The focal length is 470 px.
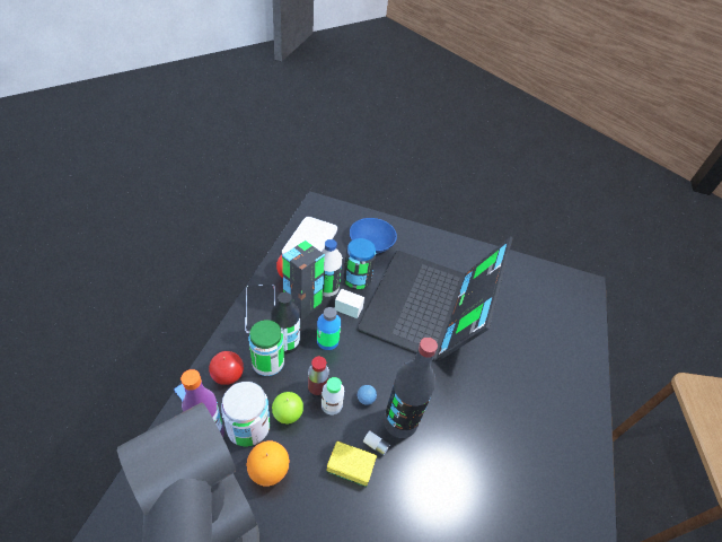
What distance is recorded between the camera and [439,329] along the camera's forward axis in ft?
3.91

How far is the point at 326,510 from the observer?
89.4 cm

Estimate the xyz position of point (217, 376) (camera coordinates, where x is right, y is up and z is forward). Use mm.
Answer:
(-307, -225, 1006)

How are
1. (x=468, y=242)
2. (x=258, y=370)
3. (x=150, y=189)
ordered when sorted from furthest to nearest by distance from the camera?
(x=150, y=189), (x=468, y=242), (x=258, y=370)

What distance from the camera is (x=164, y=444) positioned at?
0.58 meters

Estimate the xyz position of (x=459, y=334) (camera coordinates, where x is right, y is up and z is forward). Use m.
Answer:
(0.228, -0.148, 1.092)

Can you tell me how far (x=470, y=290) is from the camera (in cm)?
120.5

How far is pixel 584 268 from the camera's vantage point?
2.49 meters

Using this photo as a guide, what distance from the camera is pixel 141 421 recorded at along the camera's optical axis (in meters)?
1.71

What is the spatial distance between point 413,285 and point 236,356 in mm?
508

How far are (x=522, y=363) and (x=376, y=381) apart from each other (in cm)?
37.3

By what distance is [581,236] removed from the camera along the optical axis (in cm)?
266.0

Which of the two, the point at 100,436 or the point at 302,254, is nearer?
the point at 302,254

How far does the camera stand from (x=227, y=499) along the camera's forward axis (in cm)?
66.9

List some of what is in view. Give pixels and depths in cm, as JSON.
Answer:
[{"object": "sponge", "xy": [351, 463], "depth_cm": 92.8}, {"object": "jar", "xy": [266, 348], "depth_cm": 98.8}, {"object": "bowl", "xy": [375, 233], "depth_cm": 141.7}, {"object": "bottle", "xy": [332, 396], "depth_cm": 97.4}]

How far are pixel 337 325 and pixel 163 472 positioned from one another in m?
0.56

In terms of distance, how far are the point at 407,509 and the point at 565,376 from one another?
0.52 m

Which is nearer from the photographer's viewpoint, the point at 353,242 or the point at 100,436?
the point at 353,242
